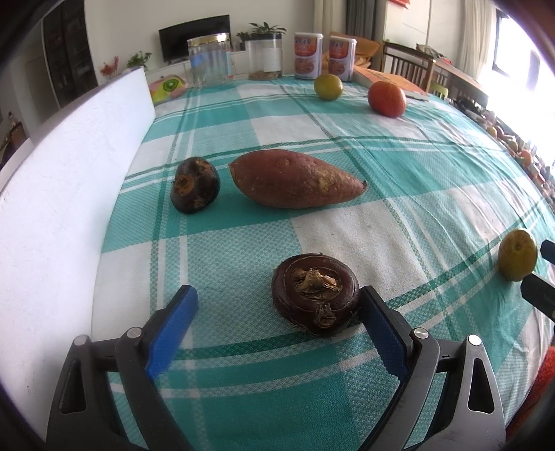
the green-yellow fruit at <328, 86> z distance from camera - 28.1 centimeters
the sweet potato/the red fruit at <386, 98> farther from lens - The red fruit
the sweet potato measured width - 3.7 centimeters
